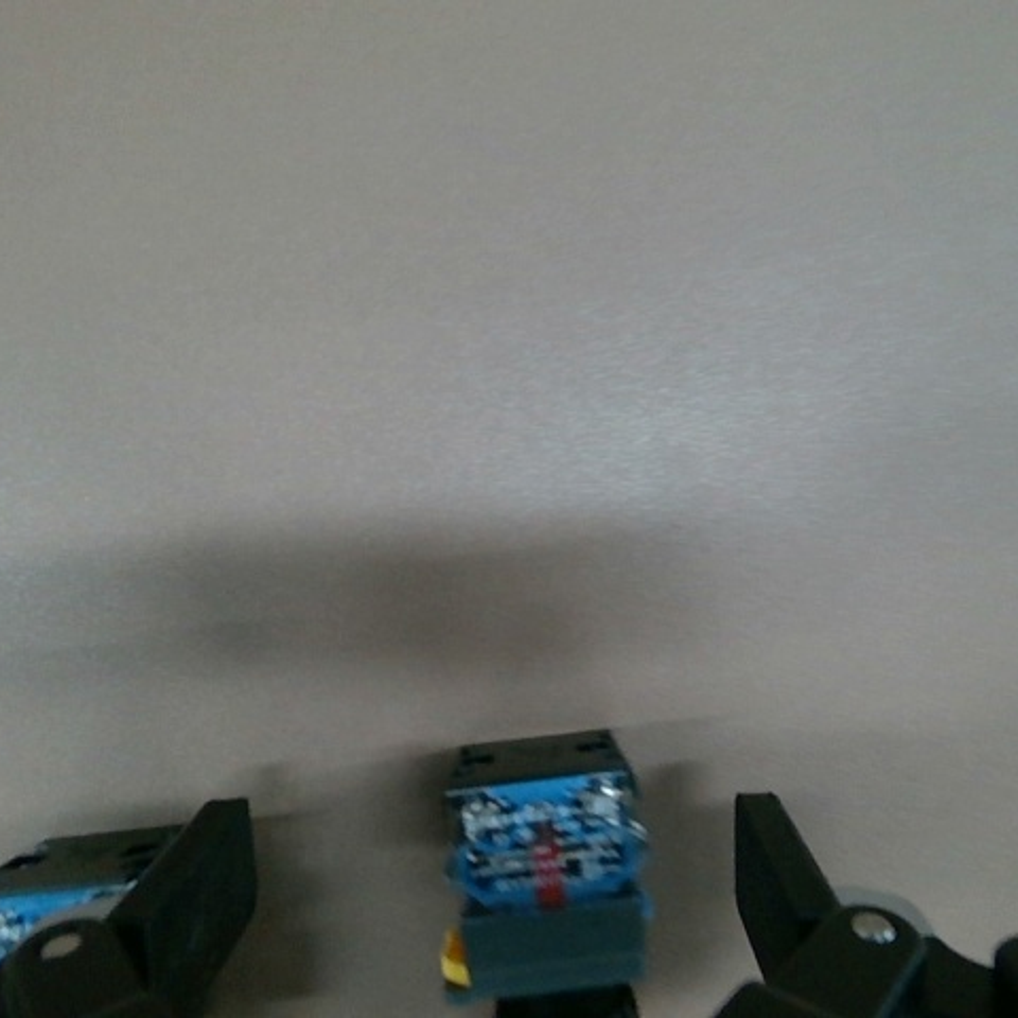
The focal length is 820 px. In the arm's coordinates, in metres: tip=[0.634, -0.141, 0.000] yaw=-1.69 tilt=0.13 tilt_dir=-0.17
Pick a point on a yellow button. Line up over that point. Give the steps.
Yellow button: pixel (457, 961)
Going straight down, the gripper lands at: (494, 811)
Offset right in the picture ≈ -0.006 m
Offset up in the picture ≈ -0.022 m
Picture right, in the arm's axes = (cos(yaw), sin(yaw)) = (cos(-1.69), sin(-1.69)) = (-0.119, -0.993)
Picture up, in the arm's axes = (-sin(yaw), cos(yaw)) = (0.993, -0.119)
Move = offset right × picture right + offset up × picture up = -0.006 × (-0.119, -0.993) + (-0.022) × (0.993, -0.119) = (-0.021, 0.009) m
Goal = tip + move = (0.634, -0.141) + (-0.021, 0.009) = (0.613, -0.132) m
Distance to move = √((-0.021)² + 0.009²) = 0.023 m
Lined up to begin with (within 0.02 m)? 0.023 ≥ 0.02, so no
